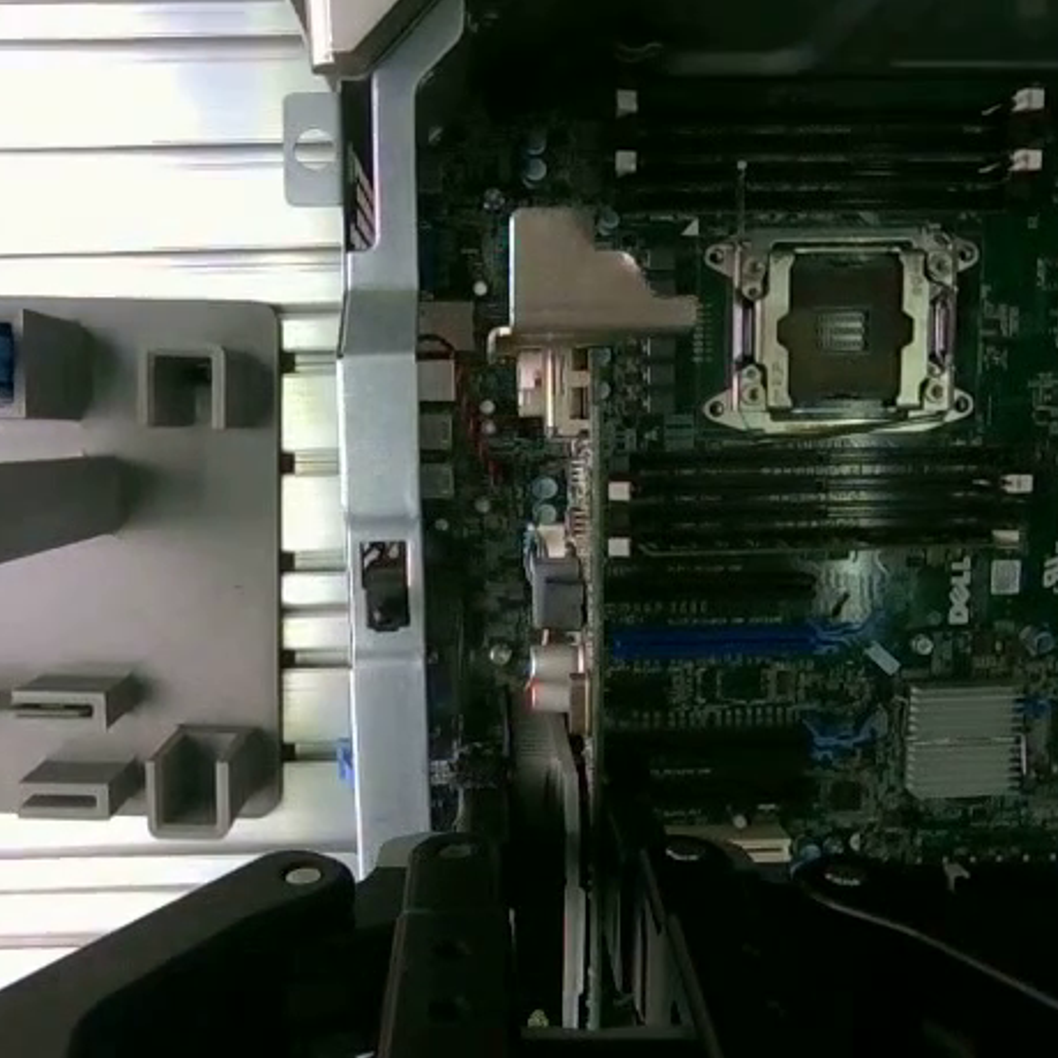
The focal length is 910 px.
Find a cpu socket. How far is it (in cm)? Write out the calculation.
Position in the image: (842, 310)
Edges: (729, 330), (953, 330)
Apparent size = 953 - 729 = 224 px
Actual size ≈ 8.4 cm
Distance from the camera = focal length · actual size / apparent size = 910 · 8.4 / 224 = 34.1 cm
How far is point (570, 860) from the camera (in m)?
0.135
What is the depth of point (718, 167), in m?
0.328
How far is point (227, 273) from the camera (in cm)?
35.3
